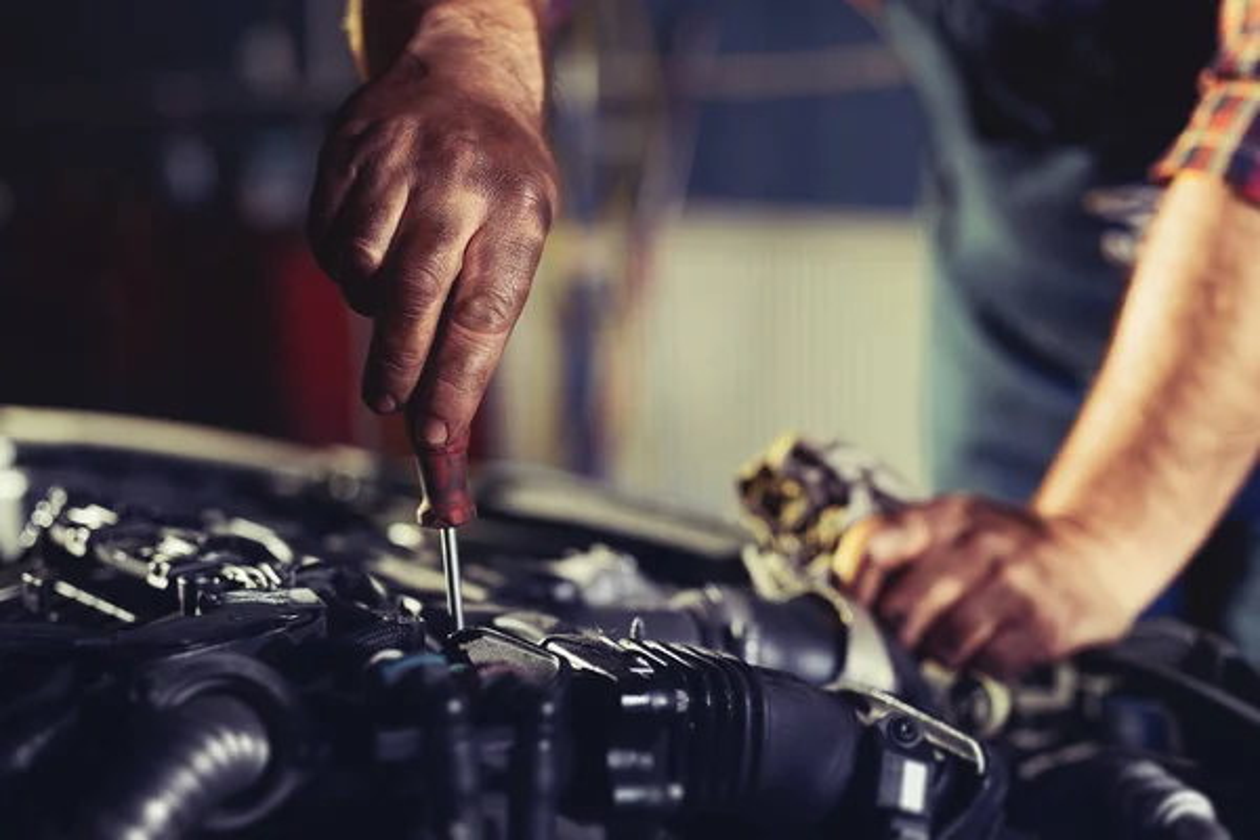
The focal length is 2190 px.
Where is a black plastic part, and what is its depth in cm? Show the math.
Position in the image: (715, 738)
Edge pixels: (547, 645), (849, 775)
Size in pixels = √((849 − 547)² + (775 − 645)²) = 329 px
Real size ≈ 13.7 cm
Depth = focal length × real size ÷ size in pixels = 2190 × 13.7 ÷ 329 = 91.2 cm
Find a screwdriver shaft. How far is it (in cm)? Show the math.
Position in the image: (452, 574)
Edge pixels: (446, 528), (458, 628)
Size in pixels = √((458 − 446)² + (628 − 528)²) = 101 px
Real size ≈ 4.7 cm
Depth = focal length × real size ÷ size in pixels = 2190 × 4.7 ÷ 101 = 101.9 cm
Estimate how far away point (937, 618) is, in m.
1.161
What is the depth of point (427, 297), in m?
0.978
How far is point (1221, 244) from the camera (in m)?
1.255
